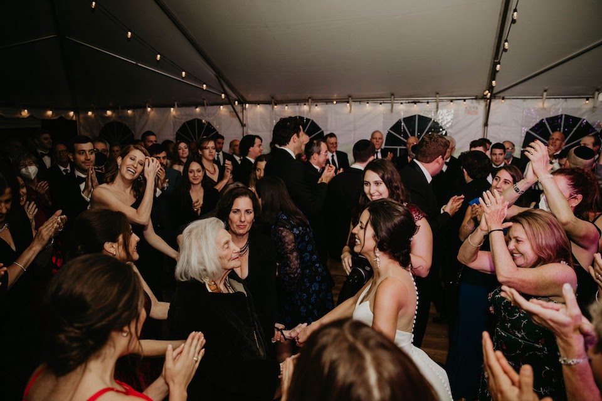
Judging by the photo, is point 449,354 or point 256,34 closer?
point 449,354

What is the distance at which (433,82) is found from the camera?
624 cm

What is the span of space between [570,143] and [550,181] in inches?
224

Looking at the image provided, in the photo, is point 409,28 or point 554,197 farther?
point 409,28

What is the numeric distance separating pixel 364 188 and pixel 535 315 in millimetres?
1602

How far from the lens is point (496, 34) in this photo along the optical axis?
4.75 m

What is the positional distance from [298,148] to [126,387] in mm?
2702

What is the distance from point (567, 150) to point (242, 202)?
200 inches

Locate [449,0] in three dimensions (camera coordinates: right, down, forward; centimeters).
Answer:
(172, -232, 422)

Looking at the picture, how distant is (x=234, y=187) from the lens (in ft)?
8.41

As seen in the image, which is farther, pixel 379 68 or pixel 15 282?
pixel 379 68

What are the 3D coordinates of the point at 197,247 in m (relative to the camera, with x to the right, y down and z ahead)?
(-0.49, 0.22, 1.71)

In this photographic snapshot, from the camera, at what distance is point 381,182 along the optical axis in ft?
8.22

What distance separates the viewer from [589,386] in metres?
1.04

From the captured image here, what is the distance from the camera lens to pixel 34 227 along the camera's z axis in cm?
285

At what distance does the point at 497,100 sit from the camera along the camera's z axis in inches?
262

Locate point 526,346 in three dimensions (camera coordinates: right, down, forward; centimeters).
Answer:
(102, 66, 164)

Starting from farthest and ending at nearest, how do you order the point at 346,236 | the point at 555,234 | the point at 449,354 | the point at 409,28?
the point at 409,28
the point at 346,236
the point at 449,354
the point at 555,234

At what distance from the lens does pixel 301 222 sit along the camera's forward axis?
2621 millimetres

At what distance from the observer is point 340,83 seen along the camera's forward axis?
21.5ft

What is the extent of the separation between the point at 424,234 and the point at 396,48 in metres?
3.94

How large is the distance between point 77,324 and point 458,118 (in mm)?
7170

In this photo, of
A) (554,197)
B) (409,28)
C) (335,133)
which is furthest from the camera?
(335,133)
